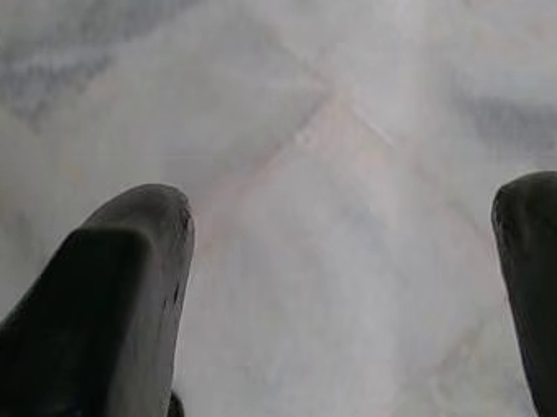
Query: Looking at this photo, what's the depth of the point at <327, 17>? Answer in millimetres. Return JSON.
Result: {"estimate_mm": 728}
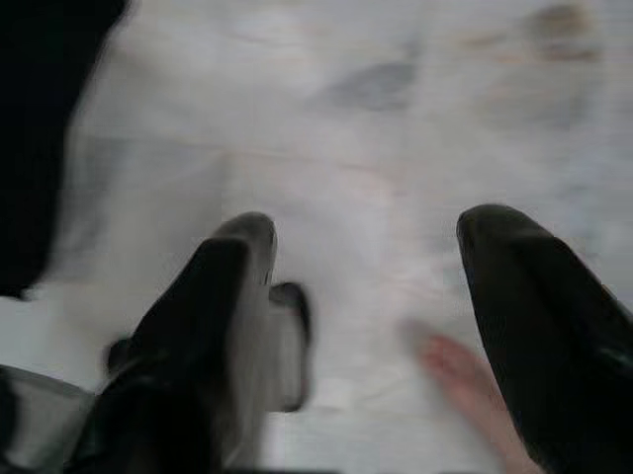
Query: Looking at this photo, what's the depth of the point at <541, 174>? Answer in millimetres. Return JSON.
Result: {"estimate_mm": 781}
